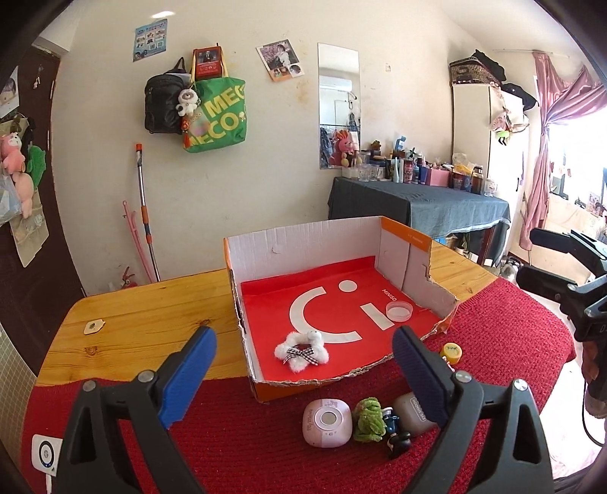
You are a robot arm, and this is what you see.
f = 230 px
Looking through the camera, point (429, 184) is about 132.7 centimeters away.
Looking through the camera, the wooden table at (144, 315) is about 33.6 centimeters away.
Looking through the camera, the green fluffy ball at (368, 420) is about 16.4 centimeters away.
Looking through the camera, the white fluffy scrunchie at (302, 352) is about 24.8 centimeters away.
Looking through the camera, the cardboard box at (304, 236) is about 37.9 centimeters away.
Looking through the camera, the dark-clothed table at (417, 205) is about 85.8 centimeters away.
